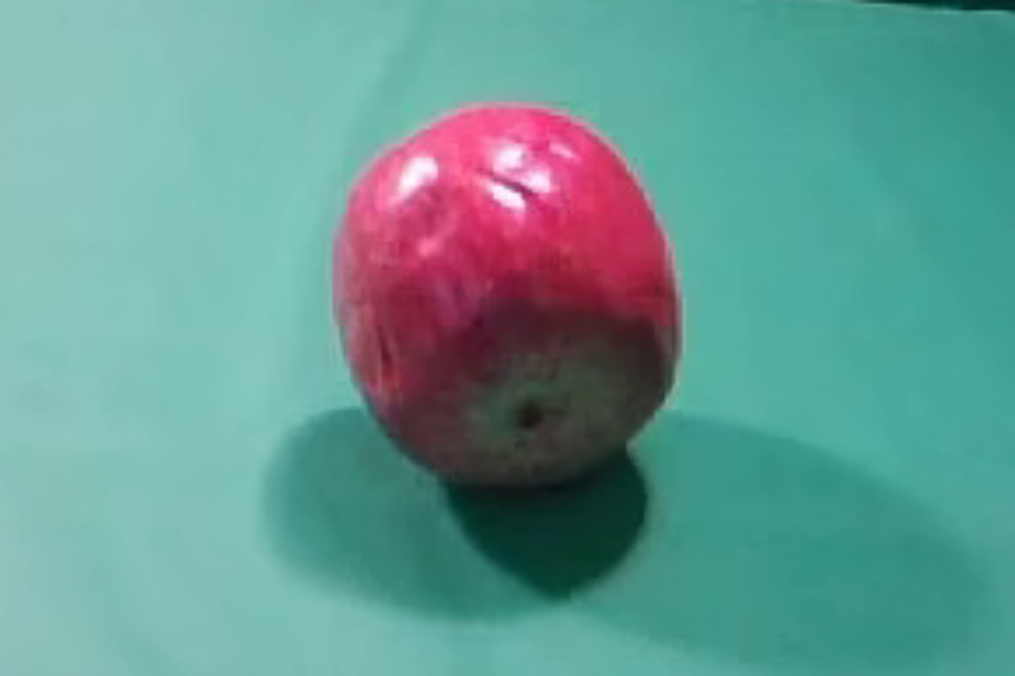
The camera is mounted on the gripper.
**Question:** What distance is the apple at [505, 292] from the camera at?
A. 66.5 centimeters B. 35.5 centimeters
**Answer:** B

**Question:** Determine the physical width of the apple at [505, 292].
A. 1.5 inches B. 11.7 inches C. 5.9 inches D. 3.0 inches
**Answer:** D

